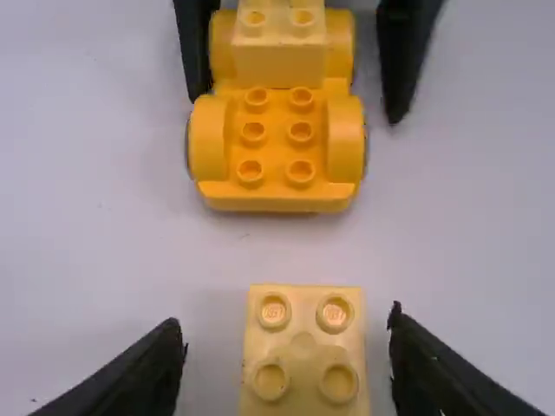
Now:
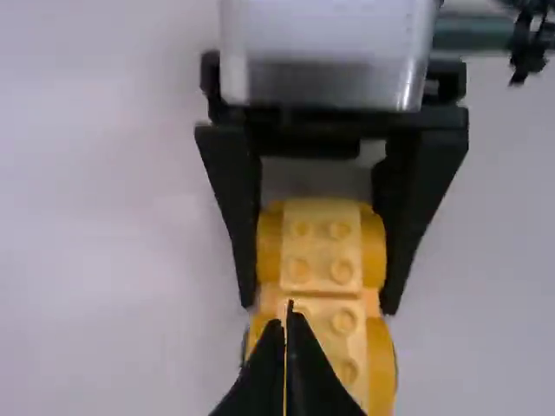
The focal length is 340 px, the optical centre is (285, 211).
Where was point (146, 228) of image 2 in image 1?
[107, 84]
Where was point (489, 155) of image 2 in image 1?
[488, 18]
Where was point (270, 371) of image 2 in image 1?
on the gripper
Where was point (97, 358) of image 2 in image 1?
[37, 204]
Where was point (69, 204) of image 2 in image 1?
[19, 64]
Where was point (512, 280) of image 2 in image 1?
[522, 123]
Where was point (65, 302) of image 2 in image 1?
[4, 153]
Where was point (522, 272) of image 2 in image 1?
[533, 116]
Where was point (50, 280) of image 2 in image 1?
out of view
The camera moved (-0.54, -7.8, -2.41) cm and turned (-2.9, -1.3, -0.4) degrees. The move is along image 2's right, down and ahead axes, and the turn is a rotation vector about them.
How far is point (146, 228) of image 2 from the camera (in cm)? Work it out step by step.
Same point in image 1: (107, 84)
Lens distortion: small
Without the rotation = (107, 84) rotated by (2.9, 1.3, 0.4) degrees = (114, 64)
Shift in y = 64 - 228 = -164 px
Pixels from centre = 64 - 211 = -147 px
Depth = (focal length * move down - pixels from centre * move ahead) / shift = (340 * (-7.8) - (-147) * (-2.41)) / (-164) = (-2652 - 354.27) / (-164) = -3006.27 / (-164) = 18.3 cm
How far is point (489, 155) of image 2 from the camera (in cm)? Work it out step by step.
Same point in image 1: (488, 18)
Lens distortion: small
Without the rotation = (488, 18) rotated by (2.9, 1.3, 0.4) degrees = (507, -7)
Shift in y = -7 - 155 = -162 px
Pixels from centre = -7 - 211 = -218 px
Depth = (focal length * move down - pixels from centre * move ahead) / shift = (340 * (-7.8) - (-218) * (-2.41)) / (-162) = (-2652 - 525.38) / (-162) = -3177.38 / (-162) = 19.6 cm
